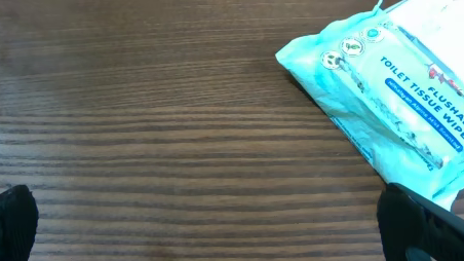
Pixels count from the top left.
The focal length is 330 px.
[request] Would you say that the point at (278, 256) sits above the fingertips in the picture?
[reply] No.
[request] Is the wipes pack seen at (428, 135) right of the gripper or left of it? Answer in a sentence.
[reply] Relative to my fingers, the wipes pack seen at (428, 135) is on my right.
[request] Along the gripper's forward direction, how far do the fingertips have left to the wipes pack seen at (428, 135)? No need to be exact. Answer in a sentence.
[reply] The forward offset of the wipes pack seen at (428, 135) from the gripper's fingertips along the gripper's pointing direction is 7 cm.
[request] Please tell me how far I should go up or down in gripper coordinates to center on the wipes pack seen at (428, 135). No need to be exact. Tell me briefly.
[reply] Shift 3 cm down.
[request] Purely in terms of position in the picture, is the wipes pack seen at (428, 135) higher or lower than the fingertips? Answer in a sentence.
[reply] The wipes pack seen at (428, 135) is higher in the picture.
